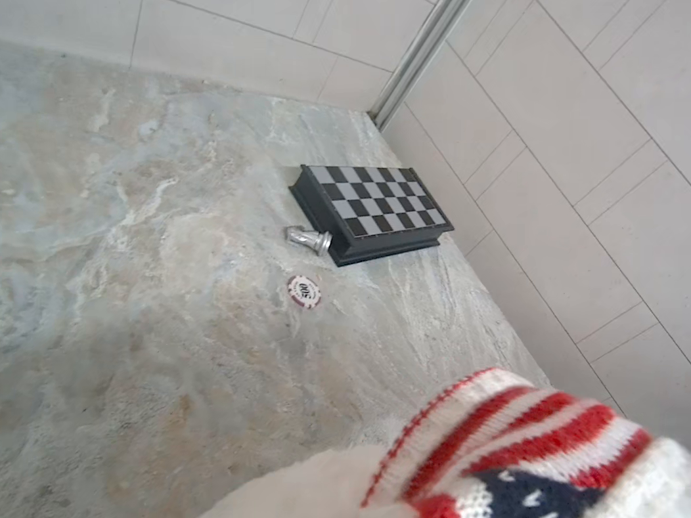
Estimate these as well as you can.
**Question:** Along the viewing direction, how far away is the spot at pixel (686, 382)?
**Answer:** 60.5 cm.

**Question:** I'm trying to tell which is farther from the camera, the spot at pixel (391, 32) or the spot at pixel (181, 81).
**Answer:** The spot at pixel (391, 32).

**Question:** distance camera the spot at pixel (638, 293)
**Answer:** 64.3 cm.

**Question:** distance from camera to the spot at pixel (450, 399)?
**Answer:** 13.3 cm.

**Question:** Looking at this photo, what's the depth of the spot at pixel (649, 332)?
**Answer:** 63.4 cm.

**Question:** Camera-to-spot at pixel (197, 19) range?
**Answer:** 60.9 cm.

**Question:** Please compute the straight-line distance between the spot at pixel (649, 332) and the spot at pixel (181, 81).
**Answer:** 74.4 cm.

